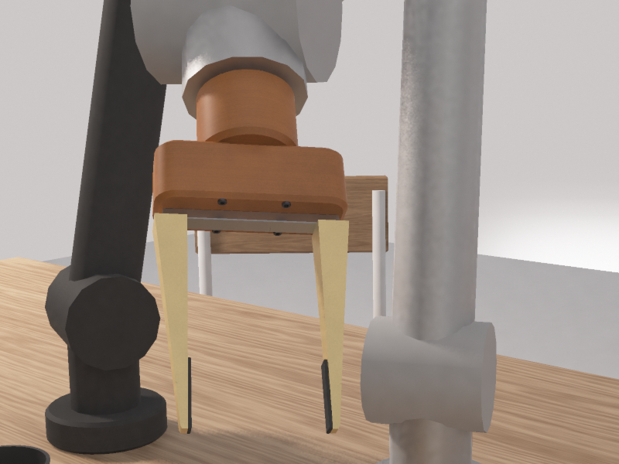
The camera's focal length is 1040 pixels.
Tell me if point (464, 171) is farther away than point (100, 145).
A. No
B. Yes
A
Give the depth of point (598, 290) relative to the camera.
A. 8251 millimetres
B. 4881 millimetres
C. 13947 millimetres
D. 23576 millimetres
B
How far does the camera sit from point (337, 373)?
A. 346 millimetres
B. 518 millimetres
B
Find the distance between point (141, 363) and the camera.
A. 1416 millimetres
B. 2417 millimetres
A
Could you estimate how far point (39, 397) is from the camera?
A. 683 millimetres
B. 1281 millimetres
B
